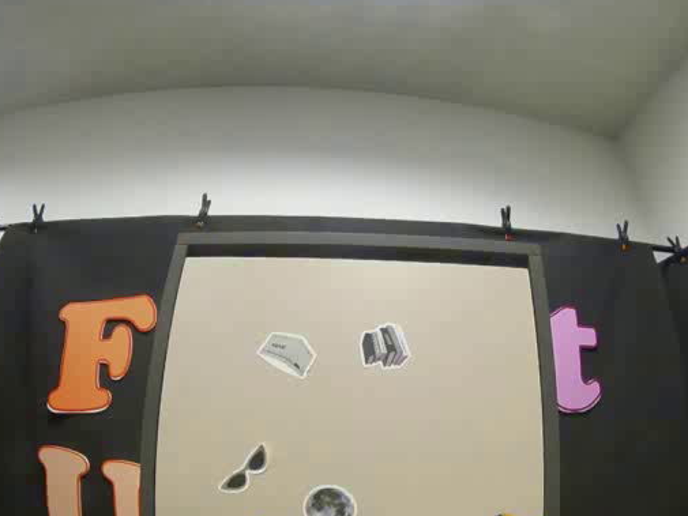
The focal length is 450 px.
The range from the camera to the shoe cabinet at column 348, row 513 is 30 cm.
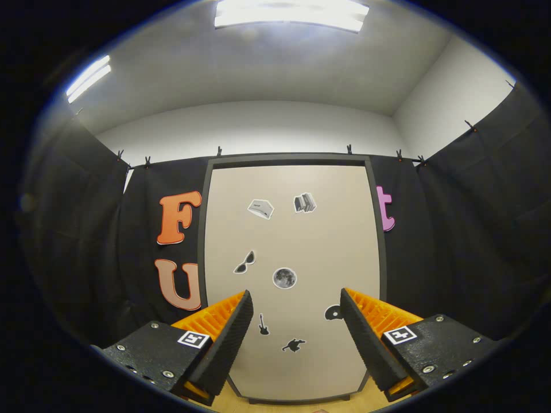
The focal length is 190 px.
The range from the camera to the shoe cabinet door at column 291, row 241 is 34 cm.
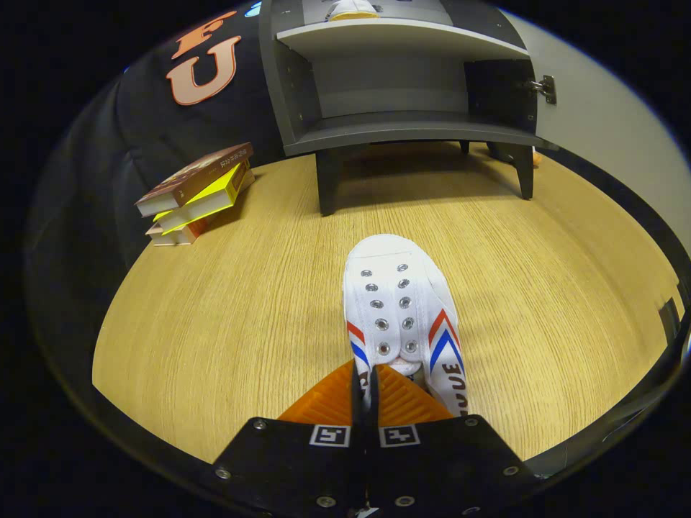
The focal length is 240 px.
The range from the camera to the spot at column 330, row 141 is 23 cm.
